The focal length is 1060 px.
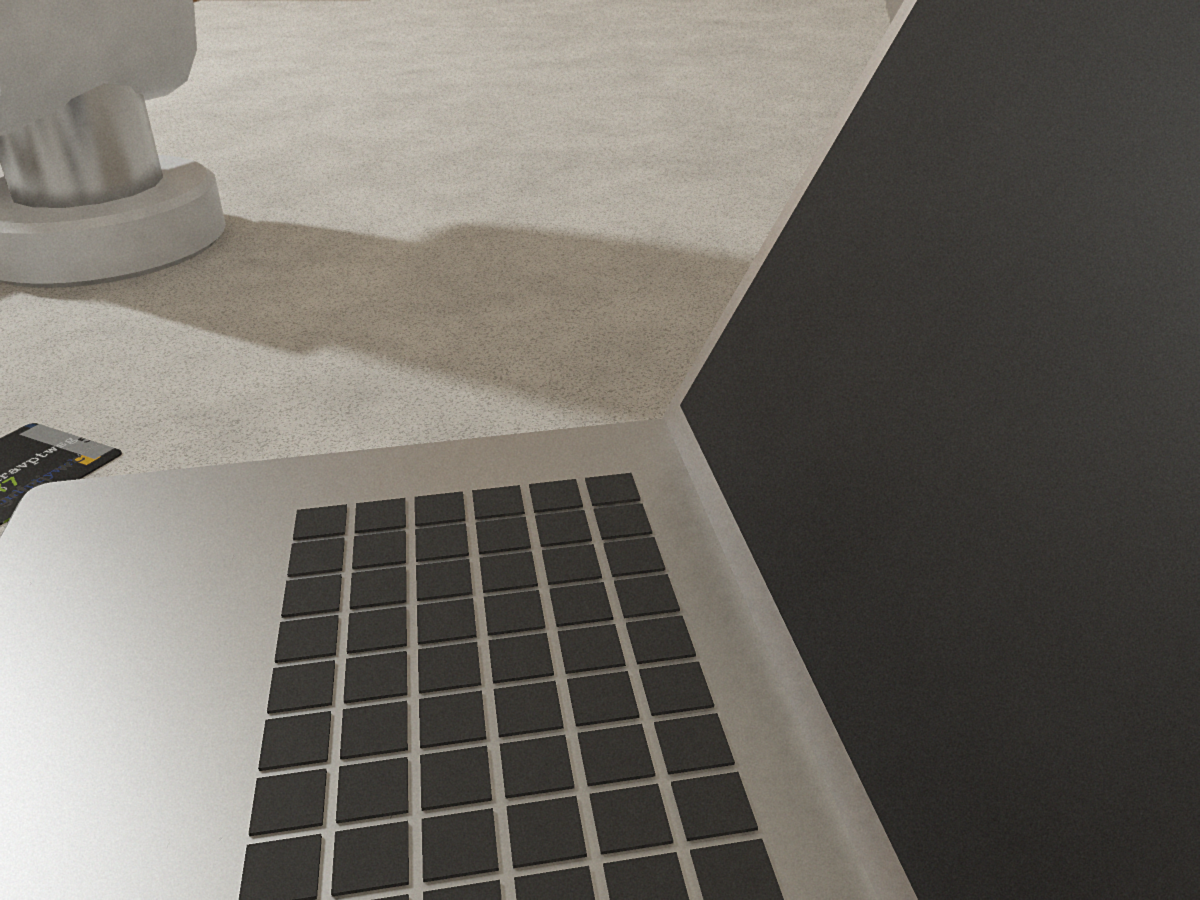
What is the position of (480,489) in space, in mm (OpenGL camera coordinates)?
(-40, -13, -351)

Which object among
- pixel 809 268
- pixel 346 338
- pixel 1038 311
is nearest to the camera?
pixel 1038 311

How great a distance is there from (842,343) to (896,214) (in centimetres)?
3.8

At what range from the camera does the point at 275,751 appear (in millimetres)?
254

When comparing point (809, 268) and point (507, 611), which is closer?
point (507, 611)

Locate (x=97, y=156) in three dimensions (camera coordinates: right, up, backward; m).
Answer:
(-0.263, 0.153, -0.552)

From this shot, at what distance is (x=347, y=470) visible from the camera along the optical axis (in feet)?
1.20

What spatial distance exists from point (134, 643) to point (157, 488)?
0.08 m

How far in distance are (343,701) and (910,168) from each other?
0.21 meters

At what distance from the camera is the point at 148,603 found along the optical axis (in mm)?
306

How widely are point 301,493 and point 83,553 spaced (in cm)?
6.8

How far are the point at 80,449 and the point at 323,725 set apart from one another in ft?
0.68

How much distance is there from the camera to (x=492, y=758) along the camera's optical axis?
0.826ft

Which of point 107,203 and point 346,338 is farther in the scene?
point 107,203

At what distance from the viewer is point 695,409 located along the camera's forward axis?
1.210 ft

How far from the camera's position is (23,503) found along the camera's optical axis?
0.35 m

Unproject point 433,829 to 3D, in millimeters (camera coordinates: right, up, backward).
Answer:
(-37, -84, -233)

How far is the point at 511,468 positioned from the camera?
1.195 feet

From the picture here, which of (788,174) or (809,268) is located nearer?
(809,268)

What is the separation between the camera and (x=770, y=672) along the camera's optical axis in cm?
27.4

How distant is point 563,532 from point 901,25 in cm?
18.9

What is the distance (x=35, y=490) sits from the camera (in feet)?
1.18

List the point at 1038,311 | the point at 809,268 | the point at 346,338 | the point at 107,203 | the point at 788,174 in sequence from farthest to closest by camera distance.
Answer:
1. the point at 788,174
2. the point at 107,203
3. the point at 346,338
4. the point at 809,268
5. the point at 1038,311
